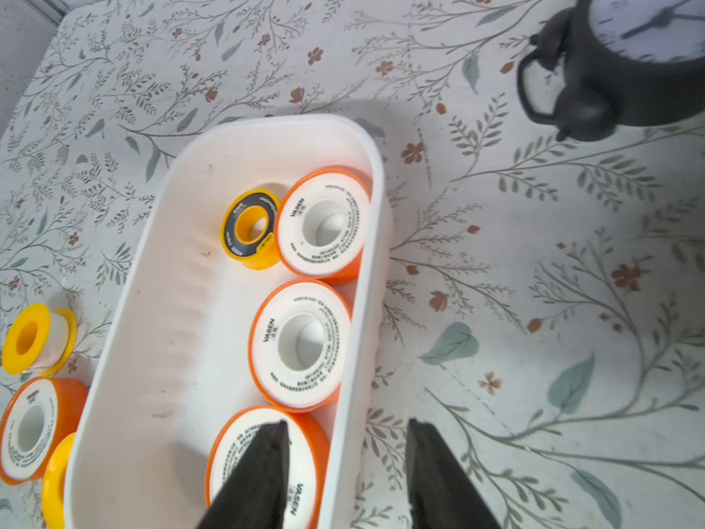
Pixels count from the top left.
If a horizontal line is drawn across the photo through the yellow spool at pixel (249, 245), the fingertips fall below it.
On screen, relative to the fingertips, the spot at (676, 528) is lower.
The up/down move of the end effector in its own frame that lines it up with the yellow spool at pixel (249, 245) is 37 millimetres down.
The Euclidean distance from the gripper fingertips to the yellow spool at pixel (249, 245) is 193 millimetres.
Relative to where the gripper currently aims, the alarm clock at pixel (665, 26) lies 170 millimetres to the right and 94 millimetres up.
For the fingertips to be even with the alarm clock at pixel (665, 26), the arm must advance 161 millimetres.
